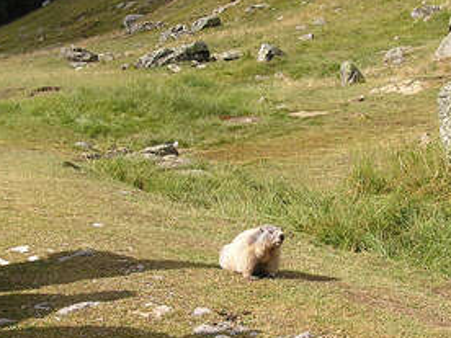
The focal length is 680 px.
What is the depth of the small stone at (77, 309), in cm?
549.2
